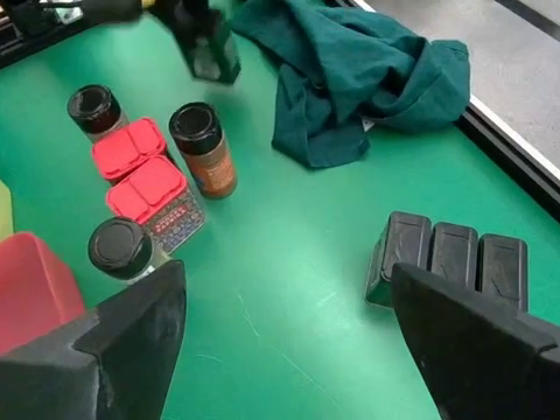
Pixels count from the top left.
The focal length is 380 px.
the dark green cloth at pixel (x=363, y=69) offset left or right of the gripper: Right: 9.8 centimeters.
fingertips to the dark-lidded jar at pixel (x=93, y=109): 30.7 centimeters.
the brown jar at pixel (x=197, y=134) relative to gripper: Left: 6.0 centimeters, then up: 0.5 centimeters, then forward: 22.7 centimeters.
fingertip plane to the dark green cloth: 31.4 centimeters.
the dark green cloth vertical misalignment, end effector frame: Up: 5.8 centimeters.
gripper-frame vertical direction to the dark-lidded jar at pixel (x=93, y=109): Up.
